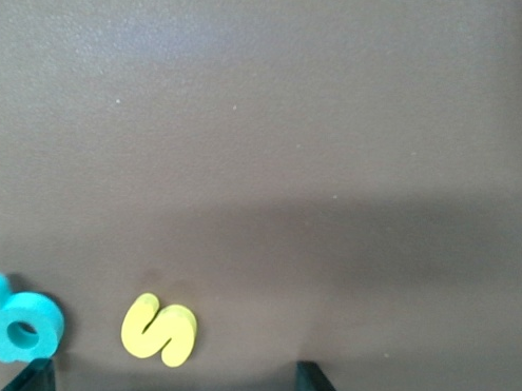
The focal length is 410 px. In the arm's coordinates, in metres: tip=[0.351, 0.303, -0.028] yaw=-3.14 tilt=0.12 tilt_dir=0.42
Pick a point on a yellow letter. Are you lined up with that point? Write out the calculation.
Yellow letter: at (151, 332)
Where the gripper would land: (179, 367)
Gap right in the picture ≈ -0.005 m
Gap up in the picture ≈ 0.025 m
Picture right, in the arm's axes = (cos(yaw), sin(yaw)) = (cos(-3.14), sin(-3.14)) = (-1.000, -0.002)
Picture up, in the arm's axes = (-sin(yaw), cos(yaw)) = (0.002, -1.000)
Move = gap right × picture right + gap up × picture up = -0.005 × (-1.000, -0.002) + 0.025 × (0.002, -1.000) = (0.005, -0.025) m
New position = tip + move = (0.351, 0.303) + (0.005, -0.025) = (0.356, 0.278) m
Distance to move = √(0.005² + (-0.025)²) = 0.025 m
Lined up (within 0.02 m)? 0.025 ≥ 0.02, so no
